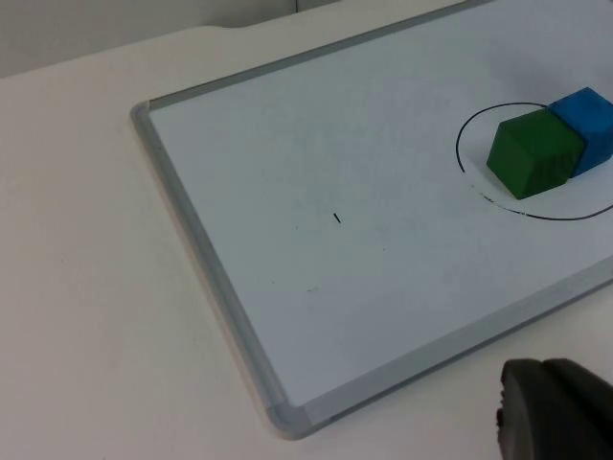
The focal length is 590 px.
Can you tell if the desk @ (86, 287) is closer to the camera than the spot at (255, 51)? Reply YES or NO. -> YES
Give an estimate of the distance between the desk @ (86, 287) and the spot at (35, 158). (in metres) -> 0.178 metres
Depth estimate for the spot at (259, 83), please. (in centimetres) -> 63.2 centimetres
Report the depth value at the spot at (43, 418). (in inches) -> 15.8 inches
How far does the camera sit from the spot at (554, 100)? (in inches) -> 23.2 inches
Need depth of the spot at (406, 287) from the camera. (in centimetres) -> 45.5 centimetres
